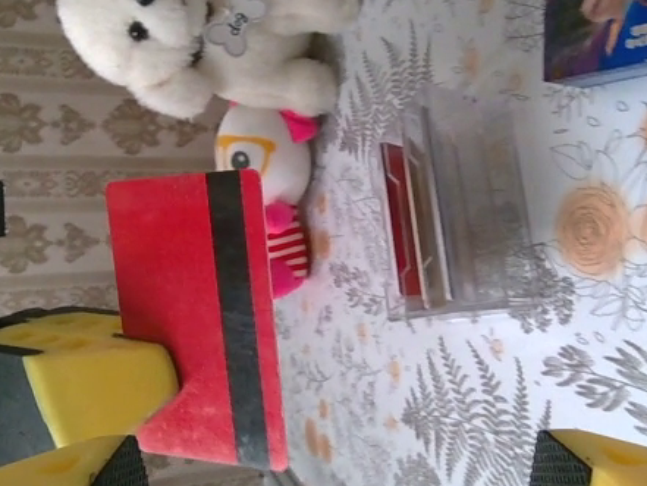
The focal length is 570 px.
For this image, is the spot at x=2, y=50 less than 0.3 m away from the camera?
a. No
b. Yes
a.

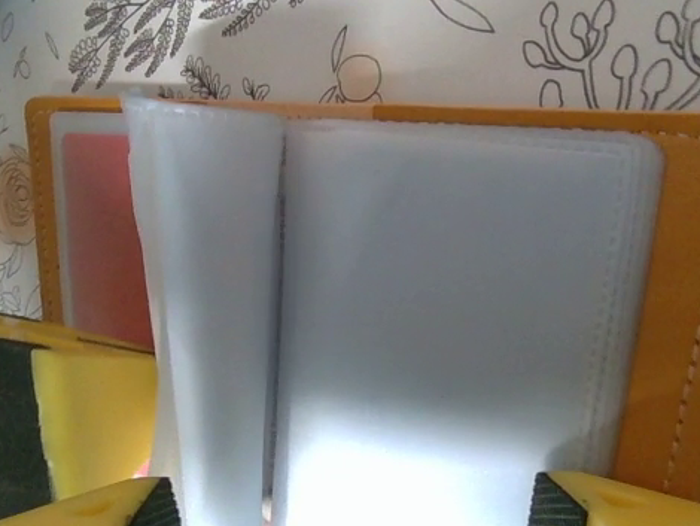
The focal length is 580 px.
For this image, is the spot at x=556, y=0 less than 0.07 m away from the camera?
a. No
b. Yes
a.

